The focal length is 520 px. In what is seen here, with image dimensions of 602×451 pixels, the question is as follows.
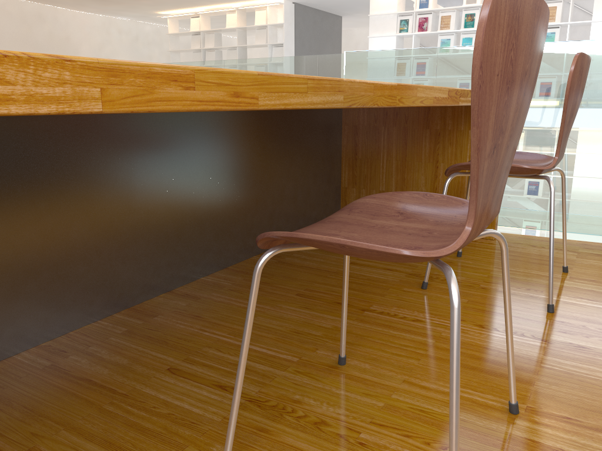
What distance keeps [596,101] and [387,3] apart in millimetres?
6886

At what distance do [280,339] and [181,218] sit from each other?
1.81ft

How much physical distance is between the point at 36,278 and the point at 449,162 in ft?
5.43

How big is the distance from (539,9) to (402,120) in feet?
5.55

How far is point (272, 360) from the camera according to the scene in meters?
1.17

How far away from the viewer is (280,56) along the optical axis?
374 inches

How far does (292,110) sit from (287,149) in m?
0.16

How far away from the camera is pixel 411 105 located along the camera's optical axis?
1.16 m

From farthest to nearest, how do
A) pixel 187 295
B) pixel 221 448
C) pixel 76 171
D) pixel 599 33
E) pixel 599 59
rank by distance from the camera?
pixel 599 33 > pixel 599 59 > pixel 187 295 > pixel 76 171 > pixel 221 448

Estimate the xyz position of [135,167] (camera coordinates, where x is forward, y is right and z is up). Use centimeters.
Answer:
(144, -46, 16)

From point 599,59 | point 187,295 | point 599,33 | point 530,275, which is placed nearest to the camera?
point 187,295

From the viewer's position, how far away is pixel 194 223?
167 cm

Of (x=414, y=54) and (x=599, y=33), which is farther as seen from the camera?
(x=599, y=33)

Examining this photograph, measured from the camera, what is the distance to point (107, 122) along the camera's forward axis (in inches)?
52.9

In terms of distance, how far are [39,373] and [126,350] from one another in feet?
0.61

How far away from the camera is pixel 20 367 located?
1147 millimetres

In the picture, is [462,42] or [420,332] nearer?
[420,332]

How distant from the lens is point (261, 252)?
2.01 meters

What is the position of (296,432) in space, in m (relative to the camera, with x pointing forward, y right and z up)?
(0.92, -0.01, -0.37)

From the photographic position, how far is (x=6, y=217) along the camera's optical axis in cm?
115

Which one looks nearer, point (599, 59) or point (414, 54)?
point (599, 59)

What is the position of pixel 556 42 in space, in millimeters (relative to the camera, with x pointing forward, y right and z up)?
(2061, 1010, 724)

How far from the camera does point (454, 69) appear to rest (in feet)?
7.39
